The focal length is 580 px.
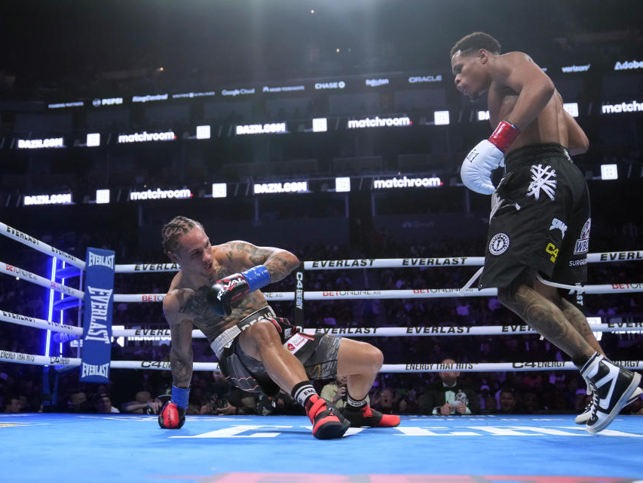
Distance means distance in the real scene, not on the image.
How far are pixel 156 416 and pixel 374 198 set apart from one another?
14.8 metres

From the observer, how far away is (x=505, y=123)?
214 cm

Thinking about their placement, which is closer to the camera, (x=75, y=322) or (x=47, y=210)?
(x=75, y=322)

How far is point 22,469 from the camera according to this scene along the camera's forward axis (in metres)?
1.18

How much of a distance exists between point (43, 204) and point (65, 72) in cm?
663

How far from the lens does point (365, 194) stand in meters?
17.9

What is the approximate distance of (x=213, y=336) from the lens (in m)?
2.46

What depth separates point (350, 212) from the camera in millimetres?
17805

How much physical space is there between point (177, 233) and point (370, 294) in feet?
6.00

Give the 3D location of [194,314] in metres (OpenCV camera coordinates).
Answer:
(-0.53, 0.31, 2.44)

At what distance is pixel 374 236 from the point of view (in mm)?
16435

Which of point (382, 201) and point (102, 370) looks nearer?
point (102, 370)

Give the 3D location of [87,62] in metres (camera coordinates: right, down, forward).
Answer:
(-8.72, -6.68, 21.66)

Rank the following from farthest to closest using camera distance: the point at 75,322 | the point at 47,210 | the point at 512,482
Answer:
the point at 47,210
the point at 75,322
the point at 512,482

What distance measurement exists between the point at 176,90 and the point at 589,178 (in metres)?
12.6

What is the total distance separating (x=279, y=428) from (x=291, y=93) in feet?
54.2

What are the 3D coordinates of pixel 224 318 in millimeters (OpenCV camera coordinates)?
(-408, 320, 2436)

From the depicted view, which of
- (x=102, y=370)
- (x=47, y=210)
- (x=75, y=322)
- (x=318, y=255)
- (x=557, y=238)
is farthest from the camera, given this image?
(x=47, y=210)

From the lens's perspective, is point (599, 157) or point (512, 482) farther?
point (599, 157)

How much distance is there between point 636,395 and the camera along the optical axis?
6.48 feet

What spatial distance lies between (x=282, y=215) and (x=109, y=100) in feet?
22.0

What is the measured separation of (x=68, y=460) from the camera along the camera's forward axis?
1332 mm

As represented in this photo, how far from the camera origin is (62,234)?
18898mm
